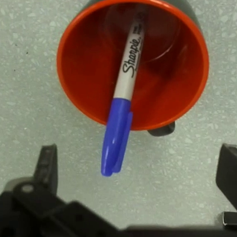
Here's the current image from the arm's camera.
> I wonder if pixel (210, 206) is further away from the camera than pixel (192, 54).
Options: No | Yes
Yes
> For this image, determine the depth of the marker at (119, 112).
Options: 198 mm | 138 mm
198 mm
> Which is the closer of the two, pixel (79, 48) or pixel (152, 74)?
Options: pixel (79, 48) | pixel (152, 74)
pixel (79, 48)
> camera distance: pixel (77, 78) less than pixel (178, 197)?
Options: Yes | No
Yes
> the depth at pixel (6, 178)?
Options: 1673 mm | 404 mm | 823 mm
404 mm
